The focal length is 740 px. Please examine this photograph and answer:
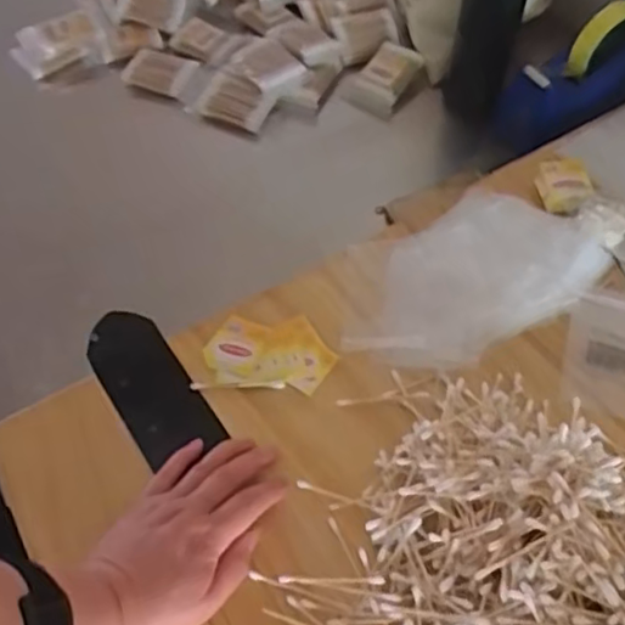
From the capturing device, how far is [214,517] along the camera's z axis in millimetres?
488

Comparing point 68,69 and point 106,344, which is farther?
point 68,69

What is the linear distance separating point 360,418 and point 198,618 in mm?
179

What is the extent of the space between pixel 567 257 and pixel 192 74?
0.48 meters

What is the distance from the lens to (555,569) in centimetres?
43.2

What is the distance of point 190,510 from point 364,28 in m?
0.61

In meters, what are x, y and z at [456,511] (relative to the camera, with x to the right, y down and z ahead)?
(0.094, 0.130, 0.483)

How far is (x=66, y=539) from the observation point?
0.58 meters

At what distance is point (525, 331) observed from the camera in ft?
1.91

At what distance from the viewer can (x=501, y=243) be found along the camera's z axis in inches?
23.99

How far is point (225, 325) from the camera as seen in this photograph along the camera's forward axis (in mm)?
609

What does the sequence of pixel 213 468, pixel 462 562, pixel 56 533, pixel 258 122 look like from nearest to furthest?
pixel 462 562, pixel 213 468, pixel 56 533, pixel 258 122

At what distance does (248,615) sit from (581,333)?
0.33 m

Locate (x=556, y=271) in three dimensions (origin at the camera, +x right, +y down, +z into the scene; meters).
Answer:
(0.201, -0.034, 0.602)

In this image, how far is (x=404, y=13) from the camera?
0.86 m

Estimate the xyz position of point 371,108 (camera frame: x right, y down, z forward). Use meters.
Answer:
(0.067, -0.233, 0.835)

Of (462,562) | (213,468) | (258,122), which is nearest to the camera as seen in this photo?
(462,562)

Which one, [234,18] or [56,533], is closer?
[56,533]

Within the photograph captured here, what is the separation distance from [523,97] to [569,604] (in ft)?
1.65

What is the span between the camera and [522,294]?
23.20 inches

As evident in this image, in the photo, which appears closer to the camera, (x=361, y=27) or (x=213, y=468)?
(x=213, y=468)

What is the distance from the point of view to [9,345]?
1.23 m

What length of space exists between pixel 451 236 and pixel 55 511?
0.39 metres
